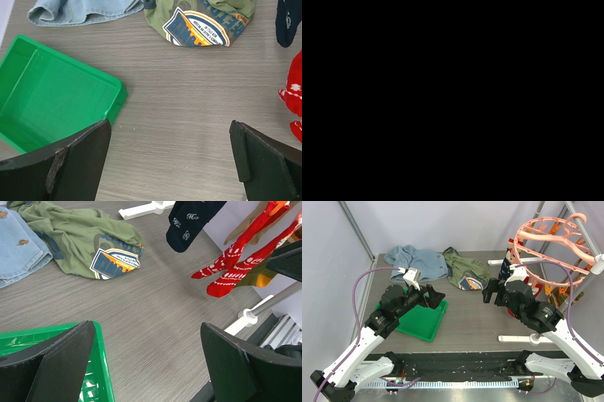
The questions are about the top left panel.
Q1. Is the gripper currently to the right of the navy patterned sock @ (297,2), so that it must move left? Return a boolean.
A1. false

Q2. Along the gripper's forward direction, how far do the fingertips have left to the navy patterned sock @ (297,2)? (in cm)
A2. 17.7

